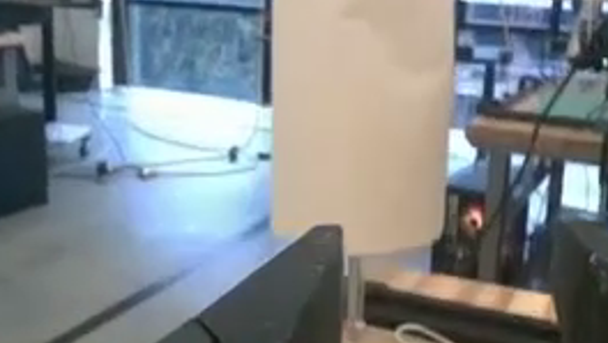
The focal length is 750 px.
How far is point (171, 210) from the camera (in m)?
3.894
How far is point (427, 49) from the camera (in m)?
0.615
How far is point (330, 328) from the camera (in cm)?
9.0
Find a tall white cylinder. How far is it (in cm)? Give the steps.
Location: (365, 100)
Edges: (272, 103), (452, 103)
Apparent size = 452 - 272 = 180 px
Actual size: about 15.3 cm
Distance = focal length * actual size / apparent size = 750 * 15.3 / 180 = 63.8 cm
